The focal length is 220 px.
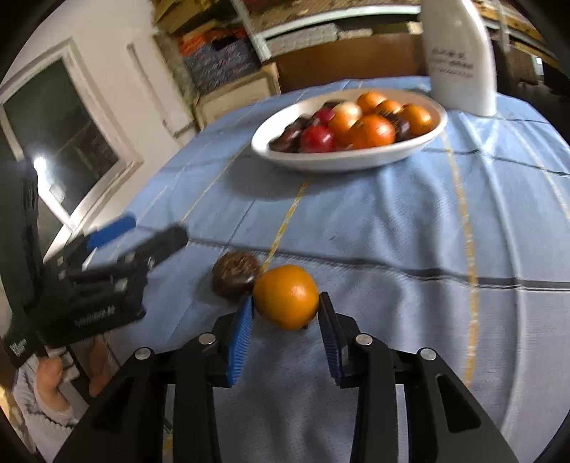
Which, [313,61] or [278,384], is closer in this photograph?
[278,384]

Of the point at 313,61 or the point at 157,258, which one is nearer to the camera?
the point at 157,258

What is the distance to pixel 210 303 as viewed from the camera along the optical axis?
16.6cm

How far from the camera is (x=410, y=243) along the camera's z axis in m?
0.140

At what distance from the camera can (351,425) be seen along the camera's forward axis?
0.267 ft

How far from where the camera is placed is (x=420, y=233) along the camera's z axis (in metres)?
0.142

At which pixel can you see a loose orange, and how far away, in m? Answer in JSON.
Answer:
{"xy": [287, 297], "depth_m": 0.108}

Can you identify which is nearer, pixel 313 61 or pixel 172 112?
pixel 313 61

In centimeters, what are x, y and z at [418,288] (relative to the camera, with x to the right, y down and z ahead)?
(8.3, 2.9, 11.8)

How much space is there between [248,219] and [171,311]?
0.119 metres

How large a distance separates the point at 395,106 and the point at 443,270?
0.212 m

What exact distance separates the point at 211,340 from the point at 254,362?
0.212ft

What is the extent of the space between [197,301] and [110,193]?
1.278 metres

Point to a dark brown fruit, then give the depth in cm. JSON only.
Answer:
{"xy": [235, 272], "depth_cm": 15.0}

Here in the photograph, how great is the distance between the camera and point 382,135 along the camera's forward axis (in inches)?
6.79

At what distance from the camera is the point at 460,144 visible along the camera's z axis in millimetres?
186

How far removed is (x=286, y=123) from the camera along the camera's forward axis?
1.055 feet

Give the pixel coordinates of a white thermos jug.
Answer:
(460, 53)

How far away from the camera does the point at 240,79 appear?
1035 millimetres

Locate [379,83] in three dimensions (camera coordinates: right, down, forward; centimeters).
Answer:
(23.4, -40.1, 40.9)
